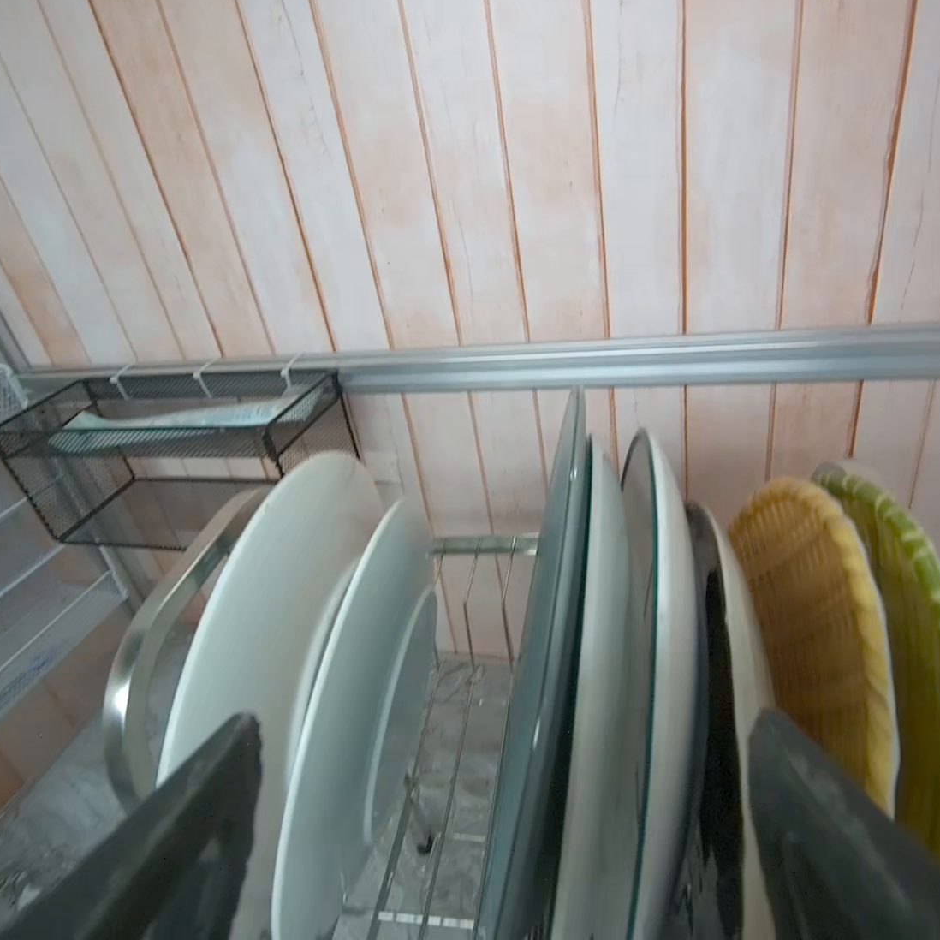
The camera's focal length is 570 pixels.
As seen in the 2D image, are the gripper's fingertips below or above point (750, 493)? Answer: In the 2D image, the gripper's fingertips are below point (750, 493).
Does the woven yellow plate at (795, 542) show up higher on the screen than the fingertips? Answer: Yes.
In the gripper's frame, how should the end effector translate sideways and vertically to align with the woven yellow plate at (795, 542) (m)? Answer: Shift 0.111 m right and 0.052 m down.
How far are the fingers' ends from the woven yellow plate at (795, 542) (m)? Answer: My estimate: 0.171 m.
